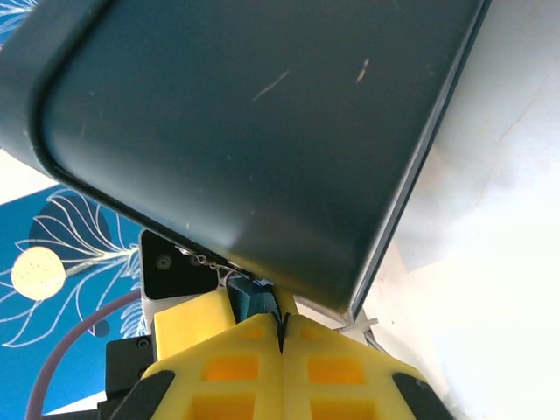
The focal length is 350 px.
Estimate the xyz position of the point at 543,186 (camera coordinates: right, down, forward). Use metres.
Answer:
(0.113, -0.010, 0.145)

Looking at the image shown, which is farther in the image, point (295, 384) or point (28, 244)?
point (28, 244)

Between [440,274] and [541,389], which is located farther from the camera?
[440,274]

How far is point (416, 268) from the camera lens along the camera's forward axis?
31.0cm

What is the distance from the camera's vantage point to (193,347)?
7.3 cm

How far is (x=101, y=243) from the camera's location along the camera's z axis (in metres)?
0.677

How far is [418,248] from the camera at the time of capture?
0.292 m

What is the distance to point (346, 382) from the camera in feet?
0.229

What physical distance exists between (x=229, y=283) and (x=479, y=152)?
0.475ft

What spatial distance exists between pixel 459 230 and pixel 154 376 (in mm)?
212

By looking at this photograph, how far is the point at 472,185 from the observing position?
7.50 inches

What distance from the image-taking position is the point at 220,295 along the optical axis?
113 mm

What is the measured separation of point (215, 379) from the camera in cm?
7.1

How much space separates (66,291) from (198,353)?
72.9cm

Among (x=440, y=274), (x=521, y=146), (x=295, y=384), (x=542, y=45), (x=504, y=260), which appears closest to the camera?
(x=295, y=384)

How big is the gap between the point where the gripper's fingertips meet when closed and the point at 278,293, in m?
0.023

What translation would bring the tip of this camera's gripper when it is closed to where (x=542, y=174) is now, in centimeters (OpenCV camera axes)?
(11.0, -4.9, 4.9)

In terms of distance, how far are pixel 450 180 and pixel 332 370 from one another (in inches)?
6.86

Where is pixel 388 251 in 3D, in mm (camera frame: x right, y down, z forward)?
(119, 45, 368)

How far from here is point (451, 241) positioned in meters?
0.235

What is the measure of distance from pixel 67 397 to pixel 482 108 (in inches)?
31.91

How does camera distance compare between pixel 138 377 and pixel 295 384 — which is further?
pixel 138 377

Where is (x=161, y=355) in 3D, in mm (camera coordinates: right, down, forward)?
(-38, 47, 110)

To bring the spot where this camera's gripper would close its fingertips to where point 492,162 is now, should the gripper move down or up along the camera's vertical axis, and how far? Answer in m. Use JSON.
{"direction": "up", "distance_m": 0.057}

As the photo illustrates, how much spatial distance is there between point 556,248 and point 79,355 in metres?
0.768

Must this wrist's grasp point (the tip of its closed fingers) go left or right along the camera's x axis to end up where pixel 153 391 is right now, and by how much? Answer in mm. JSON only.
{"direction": "left", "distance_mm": 23}

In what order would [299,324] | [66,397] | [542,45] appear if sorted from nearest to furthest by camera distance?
[299,324] < [542,45] < [66,397]
